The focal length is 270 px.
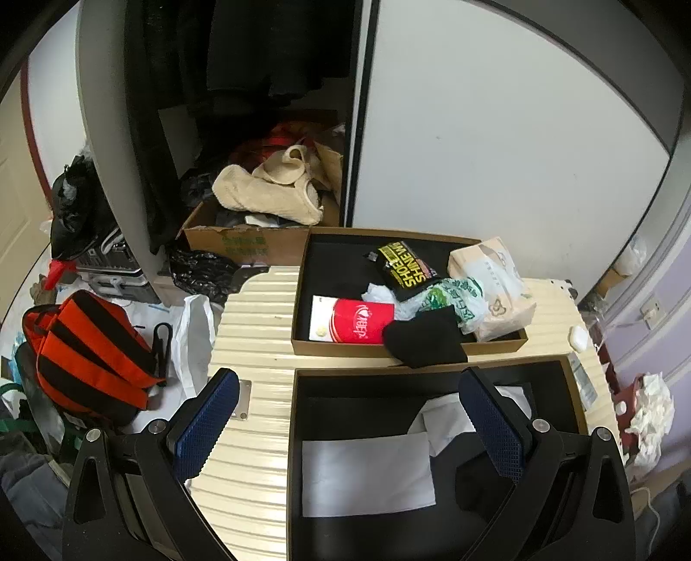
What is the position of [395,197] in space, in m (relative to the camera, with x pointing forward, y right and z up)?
(0.398, 0.075, 0.148)

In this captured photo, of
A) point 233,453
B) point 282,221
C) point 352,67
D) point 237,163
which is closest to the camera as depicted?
point 233,453

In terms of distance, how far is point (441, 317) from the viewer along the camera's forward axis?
0.278 m

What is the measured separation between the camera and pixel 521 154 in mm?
309

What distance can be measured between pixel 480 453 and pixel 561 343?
0.262 m

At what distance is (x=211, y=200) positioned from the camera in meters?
0.638

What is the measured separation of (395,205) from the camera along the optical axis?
41.0cm

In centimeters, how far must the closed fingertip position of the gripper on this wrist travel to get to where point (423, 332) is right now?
14.2

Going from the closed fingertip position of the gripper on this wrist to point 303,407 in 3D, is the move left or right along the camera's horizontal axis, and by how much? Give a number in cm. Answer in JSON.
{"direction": "left", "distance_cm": 4.7}

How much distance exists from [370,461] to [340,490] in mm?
44

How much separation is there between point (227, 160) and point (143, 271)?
402 mm

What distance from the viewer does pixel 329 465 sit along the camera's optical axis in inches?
8.91

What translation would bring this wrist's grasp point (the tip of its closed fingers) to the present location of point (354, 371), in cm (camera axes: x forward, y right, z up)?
(9.7, 0.6, -3.7)

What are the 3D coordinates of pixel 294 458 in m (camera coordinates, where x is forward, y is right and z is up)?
(0.186, -0.044, -0.140)

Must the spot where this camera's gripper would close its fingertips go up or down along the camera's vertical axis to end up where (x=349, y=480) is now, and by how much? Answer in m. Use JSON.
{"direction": "down", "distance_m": 0.155}

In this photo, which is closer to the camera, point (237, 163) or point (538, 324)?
point (538, 324)

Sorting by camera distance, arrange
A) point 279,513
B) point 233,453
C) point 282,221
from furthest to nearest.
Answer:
point 282,221
point 233,453
point 279,513

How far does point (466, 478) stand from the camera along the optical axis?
214mm

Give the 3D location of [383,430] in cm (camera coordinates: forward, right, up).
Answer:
(25.6, 3.8, -15.0)

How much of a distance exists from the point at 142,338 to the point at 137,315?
8.54 inches

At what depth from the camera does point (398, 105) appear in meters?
0.285

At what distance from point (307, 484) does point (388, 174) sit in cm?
41.2

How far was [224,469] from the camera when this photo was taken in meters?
0.216

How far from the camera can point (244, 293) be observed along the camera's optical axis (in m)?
0.377

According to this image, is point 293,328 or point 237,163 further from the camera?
point 237,163

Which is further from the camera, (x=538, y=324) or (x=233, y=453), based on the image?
(x=538, y=324)

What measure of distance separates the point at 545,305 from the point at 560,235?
0.524 ft
